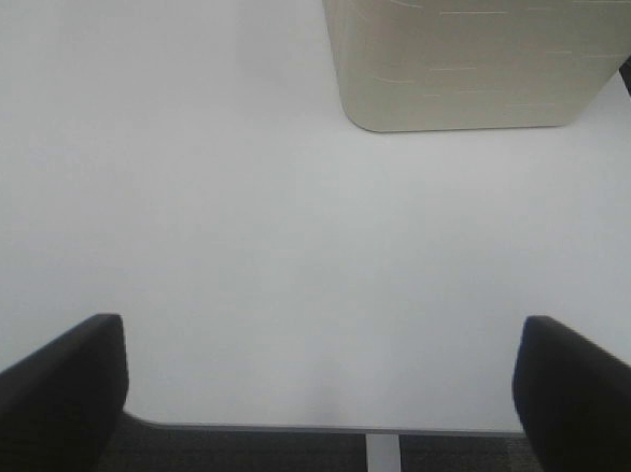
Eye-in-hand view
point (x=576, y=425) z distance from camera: 9.8 centimetres
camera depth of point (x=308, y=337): 35.9 centimetres
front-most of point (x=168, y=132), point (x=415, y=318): Point (x=415, y=318)
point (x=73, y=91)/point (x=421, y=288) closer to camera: Point (x=421, y=288)
